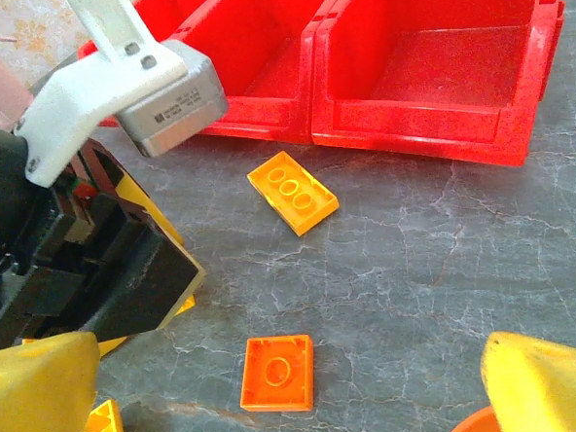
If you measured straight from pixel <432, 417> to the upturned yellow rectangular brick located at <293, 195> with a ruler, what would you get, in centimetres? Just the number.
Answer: 14.1
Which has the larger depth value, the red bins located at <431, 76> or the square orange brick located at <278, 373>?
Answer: red bins
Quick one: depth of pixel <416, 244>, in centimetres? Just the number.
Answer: 20.9
